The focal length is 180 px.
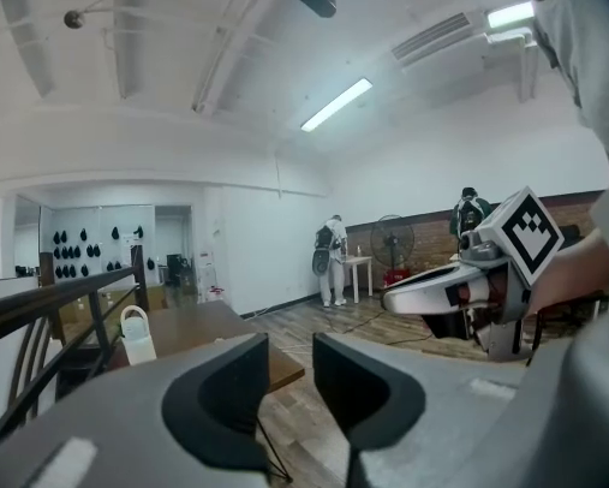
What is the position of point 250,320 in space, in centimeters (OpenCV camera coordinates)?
(-81.7, 117.8, 257.3)

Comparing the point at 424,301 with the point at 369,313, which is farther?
the point at 369,313

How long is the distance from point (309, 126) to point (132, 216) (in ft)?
13.041

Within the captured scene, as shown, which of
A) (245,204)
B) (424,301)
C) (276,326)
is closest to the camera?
(424,301)

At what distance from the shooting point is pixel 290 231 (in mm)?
3231

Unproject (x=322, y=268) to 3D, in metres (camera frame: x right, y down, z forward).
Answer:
(0.308, 0.420, 3.056)

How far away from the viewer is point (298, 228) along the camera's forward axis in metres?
3.350

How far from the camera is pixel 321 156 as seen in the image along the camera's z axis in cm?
381.9

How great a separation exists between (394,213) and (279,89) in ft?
9.014

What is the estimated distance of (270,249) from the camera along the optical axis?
298.0 centimetres

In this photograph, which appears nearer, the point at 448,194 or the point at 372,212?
the point at 448,194

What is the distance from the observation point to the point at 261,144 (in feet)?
9.562

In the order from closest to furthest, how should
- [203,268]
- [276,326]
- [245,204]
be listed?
[276,326] → [245,204] → [203,268]

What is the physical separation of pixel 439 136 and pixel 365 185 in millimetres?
1566

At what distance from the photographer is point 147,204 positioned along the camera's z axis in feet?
10.240

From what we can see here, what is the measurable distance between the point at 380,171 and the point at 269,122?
2.191 meters

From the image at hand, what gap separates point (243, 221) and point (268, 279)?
3.378ft

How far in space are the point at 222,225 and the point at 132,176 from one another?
4.773ft

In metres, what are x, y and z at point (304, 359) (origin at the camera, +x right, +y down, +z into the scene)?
(0.014, 1.112, 1.562)

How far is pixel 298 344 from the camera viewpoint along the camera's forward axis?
184.1 centimetres

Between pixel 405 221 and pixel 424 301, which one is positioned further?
pixel 405 221

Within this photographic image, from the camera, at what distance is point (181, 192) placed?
142.31 inches

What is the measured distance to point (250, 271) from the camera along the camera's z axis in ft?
8.986
